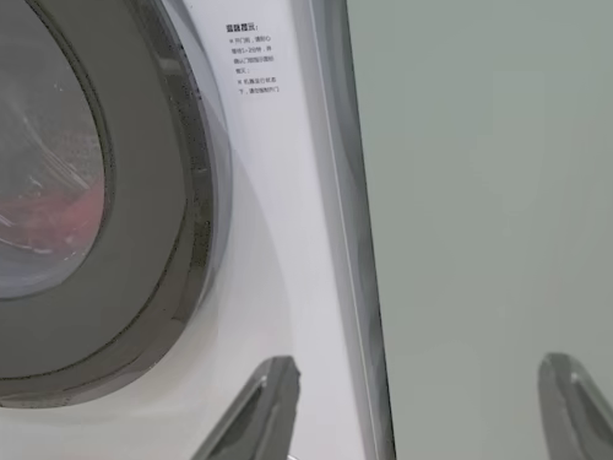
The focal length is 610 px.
- What's the depth of the point at x=457, y=102 in this frame? (Unit: centimeters) Number only.
= 46.7
- Say which is more distant from the camera: the point at x=25, y=152 or the point at x=130, y=15.
= point at x=25, y=152
- Please report the distance between the lens and the point at x=135, y=384. (Unit: centimeters) Number only.
= 63.3
- How far away does the point at x=575, y=423 sit from the point where this was shot? (Unit: centimeters) Number only.
= 8.3
- So is the point at x=173, y=252 further from the camera than 30 cm, would you say? (Y/N)
= Y
